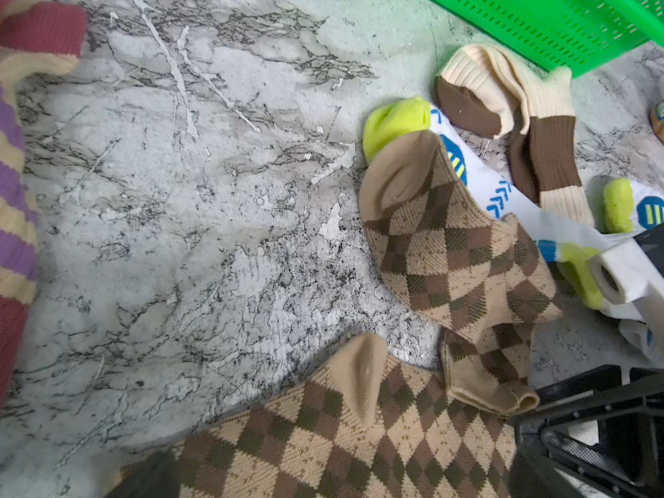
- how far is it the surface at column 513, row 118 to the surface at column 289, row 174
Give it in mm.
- 211 mm.
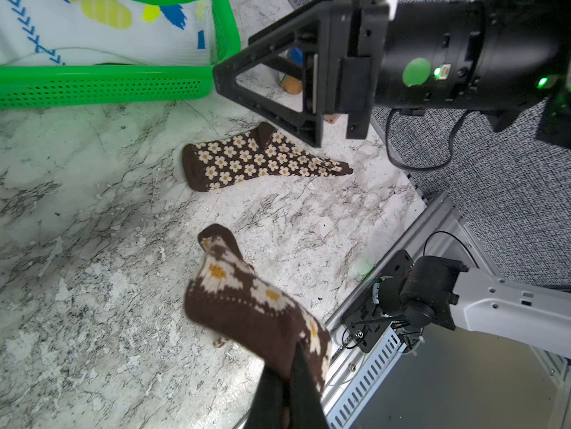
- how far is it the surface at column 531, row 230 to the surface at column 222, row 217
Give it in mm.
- 632 mm.
